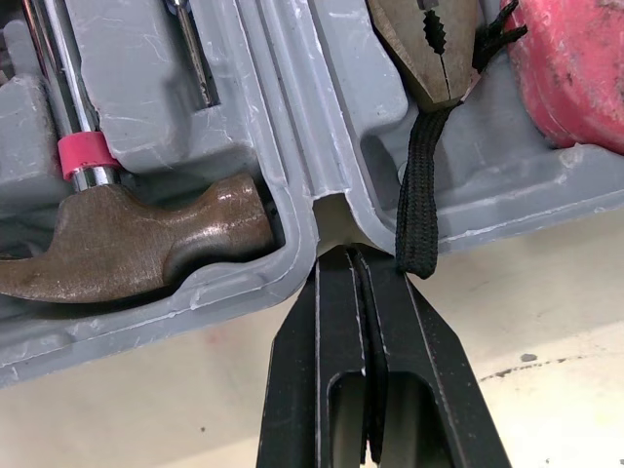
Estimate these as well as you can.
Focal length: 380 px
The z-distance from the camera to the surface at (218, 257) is 8.7 cm.
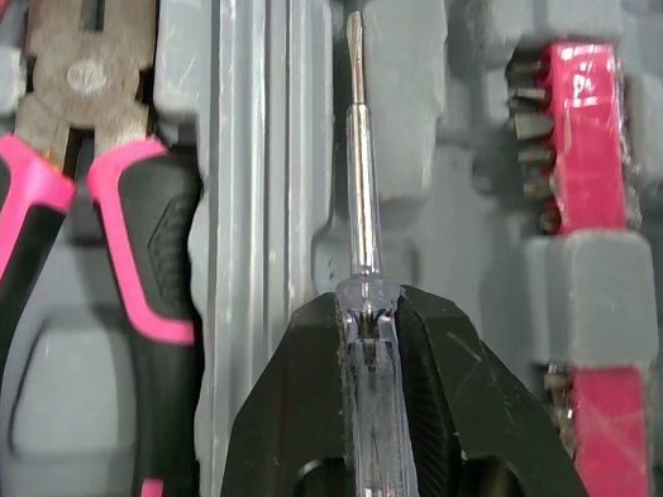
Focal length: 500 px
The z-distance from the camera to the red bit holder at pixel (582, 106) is 10.8 cm.
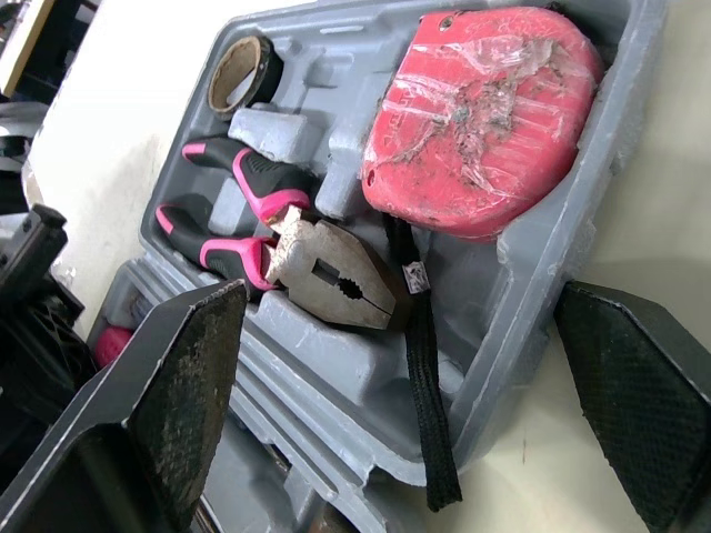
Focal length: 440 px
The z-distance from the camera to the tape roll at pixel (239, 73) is 18.1 cm.
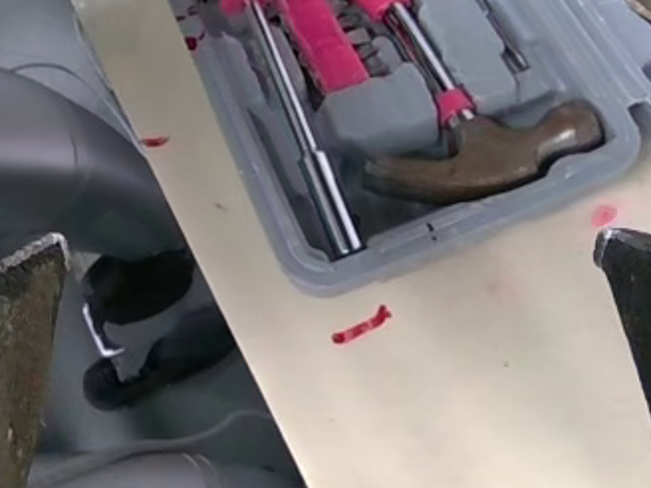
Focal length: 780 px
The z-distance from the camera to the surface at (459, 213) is 23.3 cm.
